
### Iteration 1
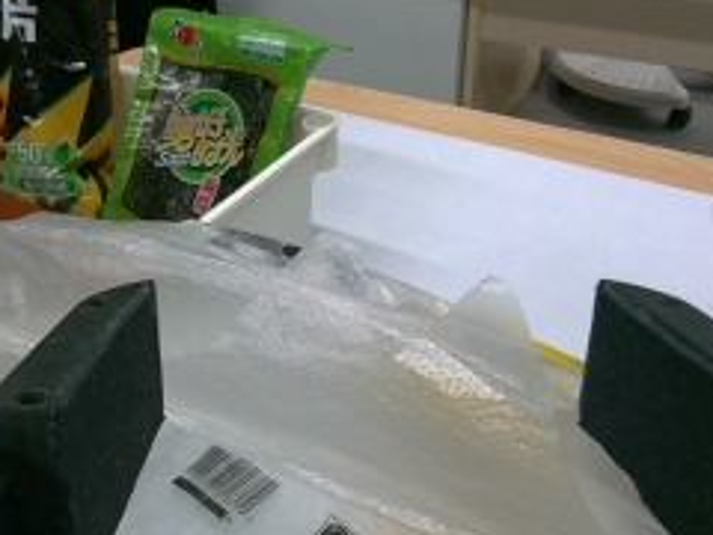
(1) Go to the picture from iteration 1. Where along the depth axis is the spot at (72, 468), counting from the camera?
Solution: 0.067 m

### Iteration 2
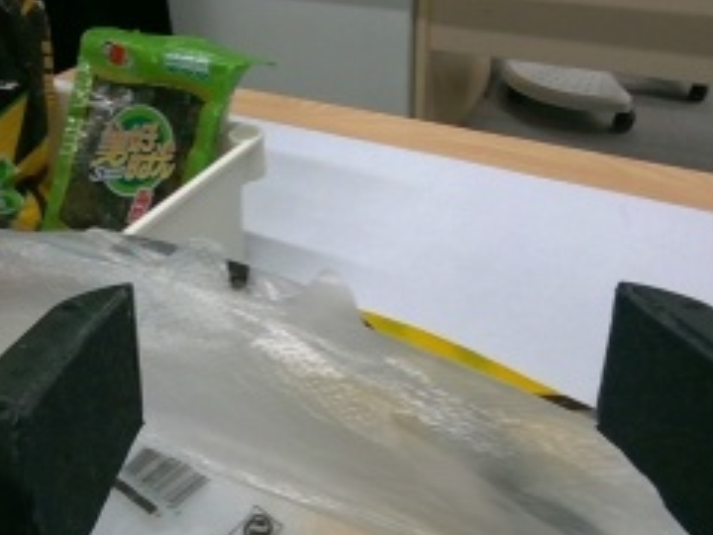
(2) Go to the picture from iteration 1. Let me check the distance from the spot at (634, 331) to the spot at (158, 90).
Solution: 0.318 m
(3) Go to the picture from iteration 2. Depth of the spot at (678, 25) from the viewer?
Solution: 1.294 m
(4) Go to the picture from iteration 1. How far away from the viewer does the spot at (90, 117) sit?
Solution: 0.362 m
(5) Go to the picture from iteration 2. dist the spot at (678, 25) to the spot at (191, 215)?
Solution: 1.293 m
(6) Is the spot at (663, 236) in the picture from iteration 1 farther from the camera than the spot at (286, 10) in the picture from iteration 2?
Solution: no
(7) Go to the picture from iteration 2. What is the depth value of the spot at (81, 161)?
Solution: 0.362 m
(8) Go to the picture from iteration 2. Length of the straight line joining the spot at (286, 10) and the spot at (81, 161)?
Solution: 1.362 m
